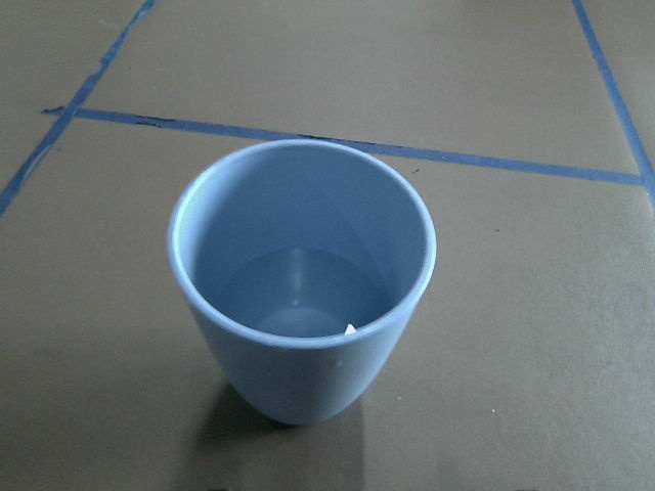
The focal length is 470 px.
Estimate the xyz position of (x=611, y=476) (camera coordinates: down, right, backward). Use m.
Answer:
(0.100, 0.122, -0.203)

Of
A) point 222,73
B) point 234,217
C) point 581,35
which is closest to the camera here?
point 234,217

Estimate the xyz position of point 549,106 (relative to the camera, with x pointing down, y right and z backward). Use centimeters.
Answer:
(-10.5, 16.9, -36.3)

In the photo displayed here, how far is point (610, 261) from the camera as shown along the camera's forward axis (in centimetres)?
27.5

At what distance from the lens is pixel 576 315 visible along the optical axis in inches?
9.87

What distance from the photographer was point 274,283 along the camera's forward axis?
8.38 inches

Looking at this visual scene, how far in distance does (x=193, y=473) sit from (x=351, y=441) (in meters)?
0.07

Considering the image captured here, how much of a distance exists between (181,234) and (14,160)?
0.23 meters

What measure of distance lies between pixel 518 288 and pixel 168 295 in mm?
187

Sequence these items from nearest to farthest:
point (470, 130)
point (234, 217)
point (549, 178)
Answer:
point (234, 217), point (549, 178), point (470, 130)

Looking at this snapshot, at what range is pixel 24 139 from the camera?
1.017 ft

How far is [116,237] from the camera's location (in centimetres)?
26.6

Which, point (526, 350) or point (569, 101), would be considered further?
point (569, 101)

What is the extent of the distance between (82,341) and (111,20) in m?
0.30

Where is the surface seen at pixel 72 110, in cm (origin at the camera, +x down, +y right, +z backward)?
(-9.3, -17.9, -33.0)

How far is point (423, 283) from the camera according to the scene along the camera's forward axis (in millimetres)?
133

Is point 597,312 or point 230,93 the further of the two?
point 230,93

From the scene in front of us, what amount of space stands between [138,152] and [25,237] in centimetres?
8.5

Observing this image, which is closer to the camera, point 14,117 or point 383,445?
point 383,445

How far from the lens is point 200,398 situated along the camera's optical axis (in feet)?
0.70

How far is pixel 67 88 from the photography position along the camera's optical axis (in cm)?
34.5

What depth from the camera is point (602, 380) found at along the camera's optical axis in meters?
0.23

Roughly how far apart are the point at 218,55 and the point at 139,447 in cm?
29.9
